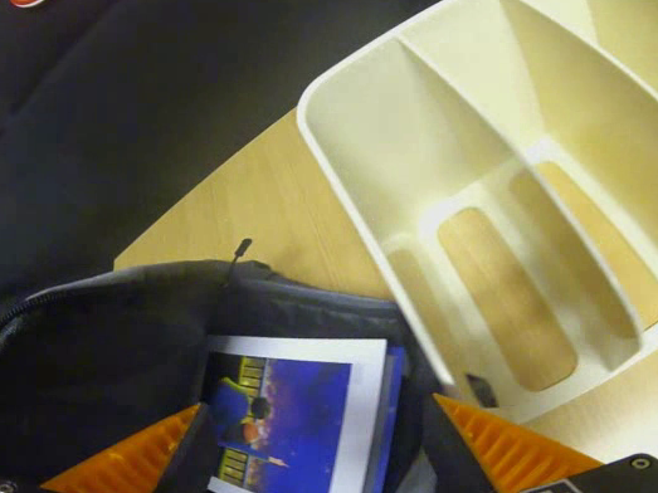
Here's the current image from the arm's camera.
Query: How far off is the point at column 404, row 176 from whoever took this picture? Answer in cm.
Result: Around 31.3 centimeters.
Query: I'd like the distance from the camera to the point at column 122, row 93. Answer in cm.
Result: 41.8 centimeters or so.
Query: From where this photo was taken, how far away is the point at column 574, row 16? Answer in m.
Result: I'd estimate 0.204 meters.
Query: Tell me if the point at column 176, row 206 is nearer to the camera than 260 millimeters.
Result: no
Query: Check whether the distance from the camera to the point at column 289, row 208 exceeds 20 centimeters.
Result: yes
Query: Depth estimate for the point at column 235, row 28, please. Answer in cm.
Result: Looks like 40.3 centimeters.
